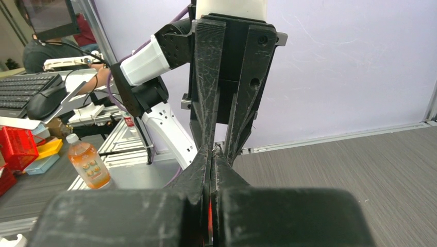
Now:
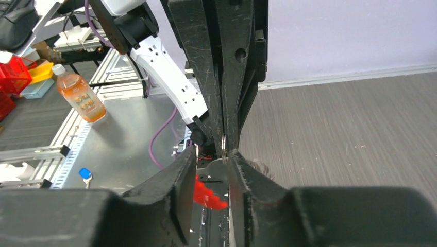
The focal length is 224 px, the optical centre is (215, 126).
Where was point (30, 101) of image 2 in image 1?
[32, 177]
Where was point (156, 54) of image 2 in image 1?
[166, 117]
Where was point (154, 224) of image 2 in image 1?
on the gripper
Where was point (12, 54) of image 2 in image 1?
[39, 122]
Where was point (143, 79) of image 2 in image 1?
[148, 146]
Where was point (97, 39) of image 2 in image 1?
[107, 114]
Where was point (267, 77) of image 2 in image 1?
[265, 141]
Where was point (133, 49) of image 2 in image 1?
[145, 113]
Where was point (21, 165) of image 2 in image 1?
[15, 237]
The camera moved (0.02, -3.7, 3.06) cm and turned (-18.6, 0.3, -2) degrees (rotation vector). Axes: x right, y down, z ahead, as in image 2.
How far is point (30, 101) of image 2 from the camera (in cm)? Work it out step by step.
Match in image 1: (32, 177)
Lens distortion: small
Without the rotation = (32, 177) rotated by (18.6, -0.3, 2) degrees = (33, 97)
Shift in y = 97 - 101 = -4 px, too small to triangulate
Depth by eye ~ 237.3 cm
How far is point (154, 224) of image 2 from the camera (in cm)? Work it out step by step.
Match in image 1: it moves with the camera, so can't triangulate
Depth by eye ~ 5.6 cm
